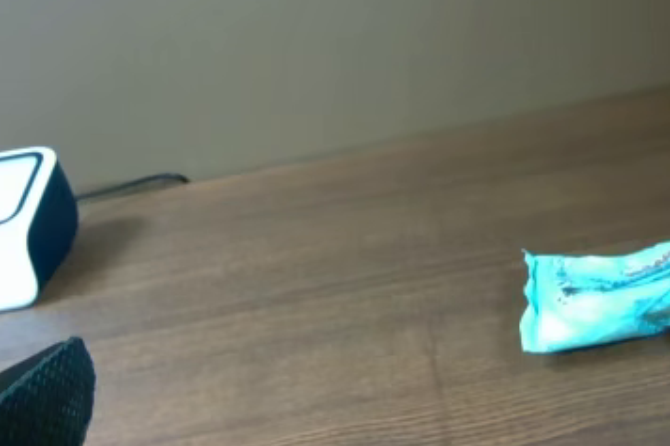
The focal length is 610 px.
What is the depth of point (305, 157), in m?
0.64
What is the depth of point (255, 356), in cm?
37.9
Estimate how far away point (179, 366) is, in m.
0.38
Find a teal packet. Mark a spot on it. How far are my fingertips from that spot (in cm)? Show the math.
Where the fingertips would meet: at (384, 374), depth: about 9.5 cm
Teal packet: at (606, 300), depth: about 33.1 cm
Forward = object depth - fingertip depth = 33.1 - 9.5 = 23.6 cm
Right of the fingertips: about 12.0 cm
Down from the fingertips: about 4.7 cm
Total distance = sqrt(forward^2 + right^2 + down^2) = sqrt(23.6^2 + 12.0^2 + 4.7^2) = 26.9 cm
